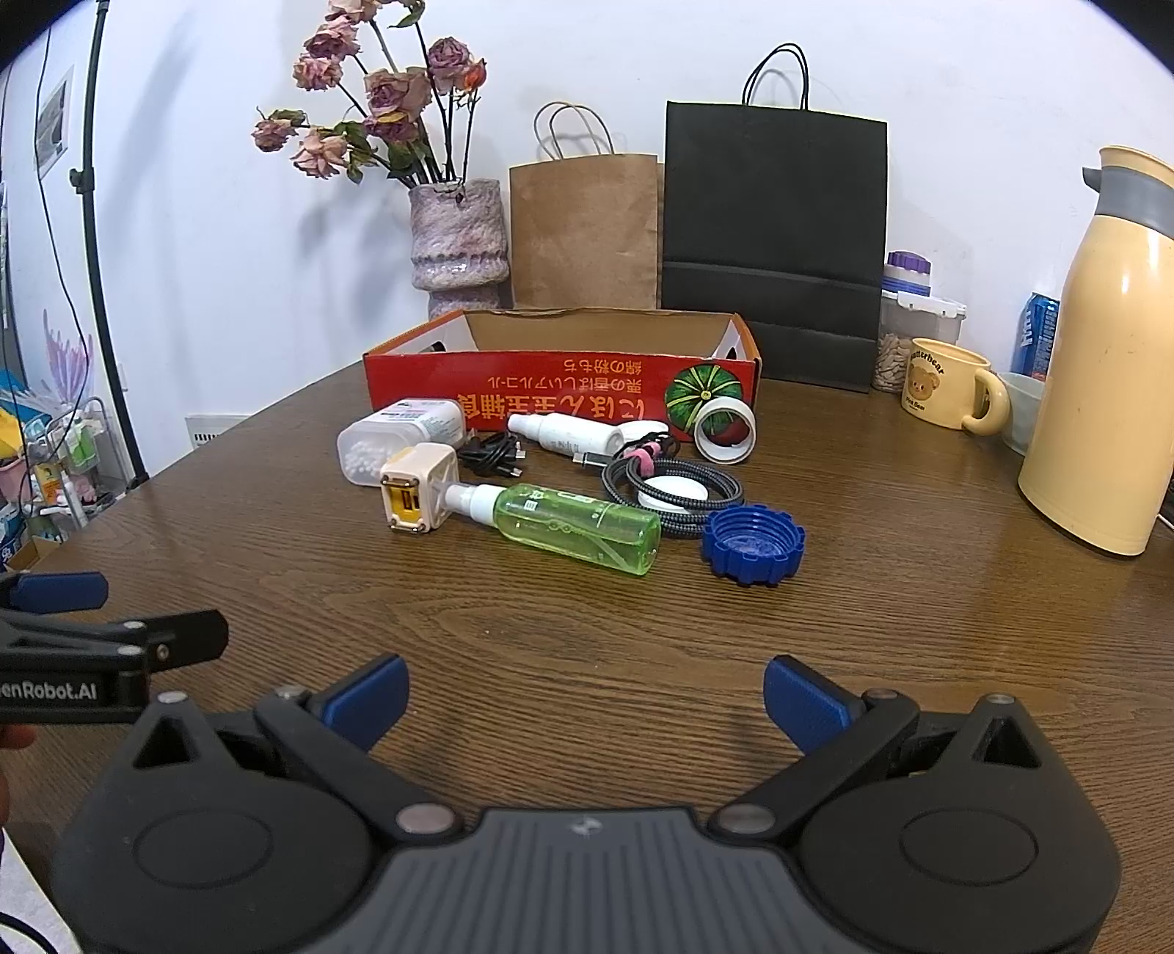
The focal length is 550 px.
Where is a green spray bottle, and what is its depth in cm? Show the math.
Position in the image: (580, 528)
Endpoints: (543, 549), (560, 490)
Apparent span = √((560 - 543)² + (549 - 490)²) = 61 px
Real span ≈ 3.2 cm
Depth = focal length · real span / apparent span = 550 · 3.2 / 61 = 28.9 cm
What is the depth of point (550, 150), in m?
0.62
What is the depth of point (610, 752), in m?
0.19
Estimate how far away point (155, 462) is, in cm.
125.3
